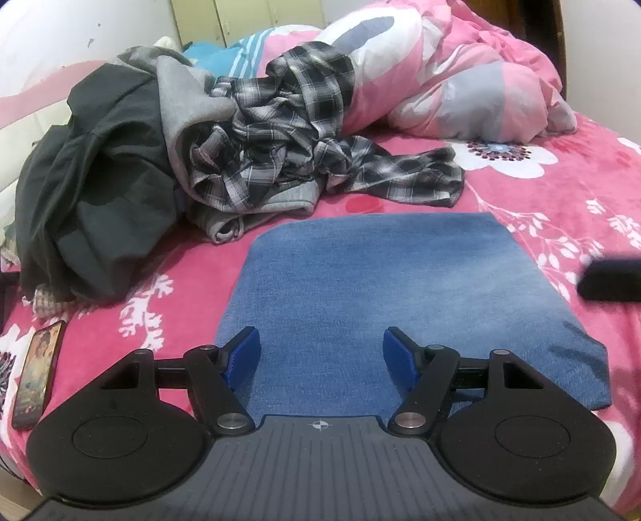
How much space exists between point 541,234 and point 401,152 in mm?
302

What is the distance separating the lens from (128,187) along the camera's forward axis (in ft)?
0.946

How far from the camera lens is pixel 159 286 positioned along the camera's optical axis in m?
0.312

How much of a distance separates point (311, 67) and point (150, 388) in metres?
0.485

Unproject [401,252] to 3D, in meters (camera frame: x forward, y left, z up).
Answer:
(0.214, -0.058, 0.008)

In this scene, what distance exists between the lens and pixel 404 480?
0.136 ft

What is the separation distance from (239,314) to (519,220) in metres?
0.309

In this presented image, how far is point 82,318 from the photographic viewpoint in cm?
28.7

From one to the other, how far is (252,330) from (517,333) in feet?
0.504

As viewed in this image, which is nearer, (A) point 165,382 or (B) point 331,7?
(A) point 165,382

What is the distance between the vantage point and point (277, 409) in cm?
13.5

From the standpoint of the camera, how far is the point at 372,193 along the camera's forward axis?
0.400 metres

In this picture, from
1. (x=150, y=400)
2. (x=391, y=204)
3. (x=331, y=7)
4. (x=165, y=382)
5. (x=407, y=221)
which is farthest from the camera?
(x=331, y=7)

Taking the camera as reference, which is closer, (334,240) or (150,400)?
(150,400)

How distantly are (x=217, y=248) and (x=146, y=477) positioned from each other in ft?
1.127

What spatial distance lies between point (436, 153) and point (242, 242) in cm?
32.3

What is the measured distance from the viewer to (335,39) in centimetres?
43.0

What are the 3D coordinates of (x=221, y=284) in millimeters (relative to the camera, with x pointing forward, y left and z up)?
(298, 103, -21)

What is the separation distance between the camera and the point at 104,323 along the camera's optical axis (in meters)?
0.272

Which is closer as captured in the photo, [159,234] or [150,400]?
[150,400]

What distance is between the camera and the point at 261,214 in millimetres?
390

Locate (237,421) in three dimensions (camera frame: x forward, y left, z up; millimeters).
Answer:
(60, 19, -36)

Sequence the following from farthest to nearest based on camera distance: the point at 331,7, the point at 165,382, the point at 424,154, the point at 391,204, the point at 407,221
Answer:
the point at 331,7 → the point at 424,154 → the point at 391,204 → the point at 407,221 → the point at 165,382
